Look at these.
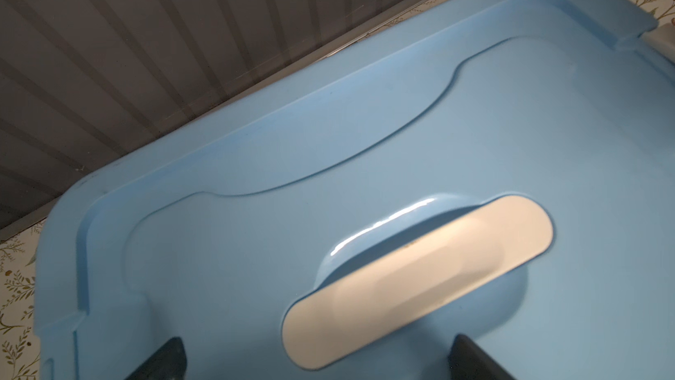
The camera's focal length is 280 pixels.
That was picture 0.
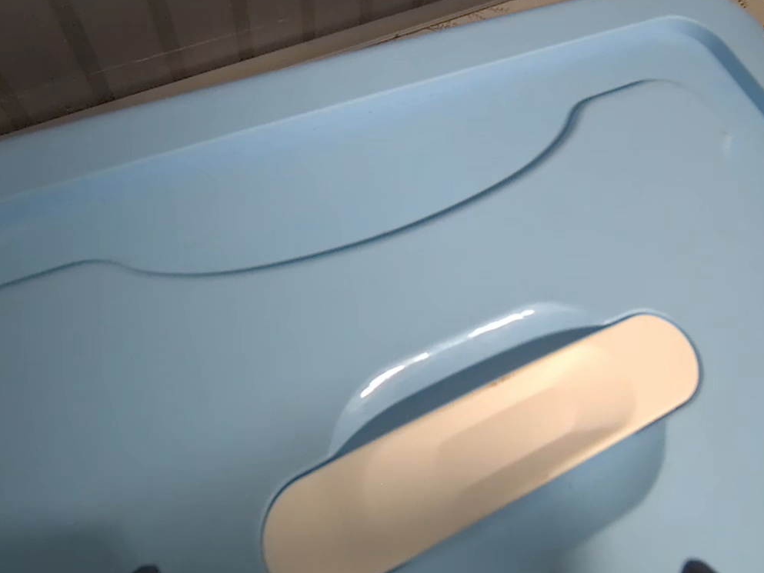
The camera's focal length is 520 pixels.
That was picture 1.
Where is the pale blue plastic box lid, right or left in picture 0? Right
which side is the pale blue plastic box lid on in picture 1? Left
